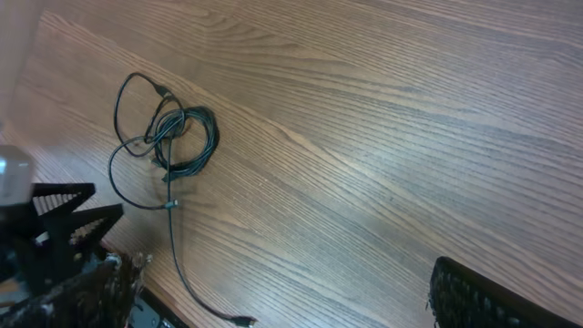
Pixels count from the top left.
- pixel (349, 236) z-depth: 40 centimeters
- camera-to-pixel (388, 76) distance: 39 centimeters
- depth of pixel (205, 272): 48 centimeters
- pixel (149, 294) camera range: 52 centimeters
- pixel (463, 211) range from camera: 35 centimeters
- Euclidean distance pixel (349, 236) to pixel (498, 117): 23 centimeters
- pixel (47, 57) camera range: 67 centimeters
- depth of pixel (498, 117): 34 centimeters
